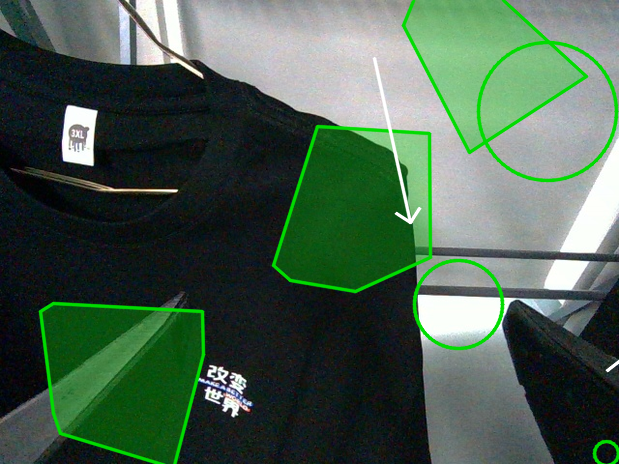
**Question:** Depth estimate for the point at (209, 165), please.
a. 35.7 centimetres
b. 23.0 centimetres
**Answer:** b

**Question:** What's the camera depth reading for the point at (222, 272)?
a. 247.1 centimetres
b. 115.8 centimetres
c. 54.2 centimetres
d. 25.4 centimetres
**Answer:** d

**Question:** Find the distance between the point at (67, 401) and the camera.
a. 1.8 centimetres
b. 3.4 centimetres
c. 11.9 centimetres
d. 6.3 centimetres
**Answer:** d

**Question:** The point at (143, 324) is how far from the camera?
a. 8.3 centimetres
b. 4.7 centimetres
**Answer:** a

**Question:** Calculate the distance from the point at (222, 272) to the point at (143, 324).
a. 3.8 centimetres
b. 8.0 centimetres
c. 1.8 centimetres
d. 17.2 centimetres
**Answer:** d

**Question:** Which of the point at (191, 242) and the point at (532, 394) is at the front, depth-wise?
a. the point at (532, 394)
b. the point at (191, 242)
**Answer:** a

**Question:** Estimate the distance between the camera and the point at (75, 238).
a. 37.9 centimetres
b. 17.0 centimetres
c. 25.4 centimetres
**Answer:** c

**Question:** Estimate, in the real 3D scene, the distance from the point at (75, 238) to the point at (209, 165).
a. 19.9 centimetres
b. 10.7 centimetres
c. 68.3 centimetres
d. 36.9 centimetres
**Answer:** b

